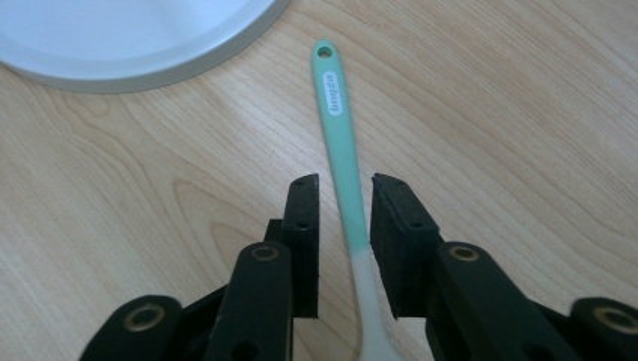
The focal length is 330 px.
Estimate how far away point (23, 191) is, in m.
0.15
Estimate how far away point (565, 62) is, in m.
0.17
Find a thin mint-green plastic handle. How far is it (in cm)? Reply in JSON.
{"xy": [331, 87], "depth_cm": 16.2}
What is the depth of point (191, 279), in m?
0.14
